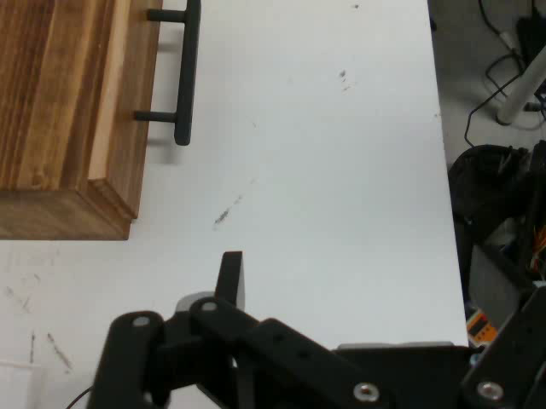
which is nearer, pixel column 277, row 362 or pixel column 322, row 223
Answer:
pixel column 277, row 362
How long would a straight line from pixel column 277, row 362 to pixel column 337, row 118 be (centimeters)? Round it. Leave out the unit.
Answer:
50
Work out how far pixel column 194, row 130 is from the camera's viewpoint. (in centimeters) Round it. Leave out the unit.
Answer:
58
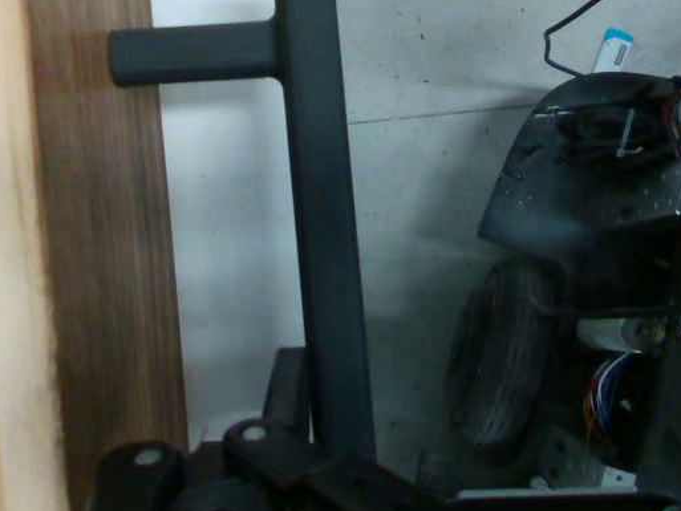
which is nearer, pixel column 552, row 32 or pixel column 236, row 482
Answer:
pixel column 236, row 482
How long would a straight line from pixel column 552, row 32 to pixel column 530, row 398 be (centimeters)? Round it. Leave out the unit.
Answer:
38
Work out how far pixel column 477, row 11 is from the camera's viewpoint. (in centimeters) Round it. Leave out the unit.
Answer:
79
